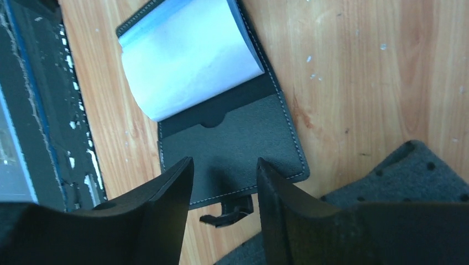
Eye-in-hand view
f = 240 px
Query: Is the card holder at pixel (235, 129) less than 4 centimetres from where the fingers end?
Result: Yes
